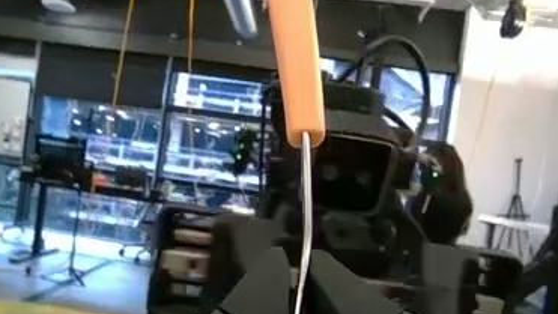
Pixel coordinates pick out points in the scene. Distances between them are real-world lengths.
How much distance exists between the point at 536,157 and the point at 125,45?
151.89 inches

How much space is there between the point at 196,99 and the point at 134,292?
6.221 ft

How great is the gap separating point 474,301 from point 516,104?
15.040 feet

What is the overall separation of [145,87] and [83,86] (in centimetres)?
61.6

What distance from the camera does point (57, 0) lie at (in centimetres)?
454.3

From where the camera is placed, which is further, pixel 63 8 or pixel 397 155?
pixel 63 8

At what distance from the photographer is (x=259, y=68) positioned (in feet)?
15.360

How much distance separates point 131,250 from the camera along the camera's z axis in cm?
444.6

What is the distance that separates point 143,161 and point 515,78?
342.1 centimetres

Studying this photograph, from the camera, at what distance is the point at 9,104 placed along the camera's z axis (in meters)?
4.675

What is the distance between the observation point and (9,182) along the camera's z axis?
4.603 meters

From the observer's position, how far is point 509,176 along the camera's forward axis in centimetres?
431.6

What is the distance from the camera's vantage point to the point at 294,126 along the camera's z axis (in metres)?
0.107

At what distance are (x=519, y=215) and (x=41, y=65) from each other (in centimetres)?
464.1

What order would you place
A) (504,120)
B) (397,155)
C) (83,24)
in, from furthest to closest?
(83,24), (504,120), (397,155)

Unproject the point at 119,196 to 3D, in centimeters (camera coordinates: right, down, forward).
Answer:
(-136.9, 33.6, 409.5)

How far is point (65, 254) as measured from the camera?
170.22 inches

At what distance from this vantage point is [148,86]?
4.674 m

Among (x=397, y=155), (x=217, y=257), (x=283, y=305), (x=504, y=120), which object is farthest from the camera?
(x=504, y=120)

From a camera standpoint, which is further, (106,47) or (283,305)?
(106,47)

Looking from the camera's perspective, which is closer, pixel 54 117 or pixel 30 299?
pixel 30 299

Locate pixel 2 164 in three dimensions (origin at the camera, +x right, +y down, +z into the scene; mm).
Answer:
(-2714, 72, 4613)

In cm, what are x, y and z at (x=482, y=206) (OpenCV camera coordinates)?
(177.0, 44.0, 433.8)
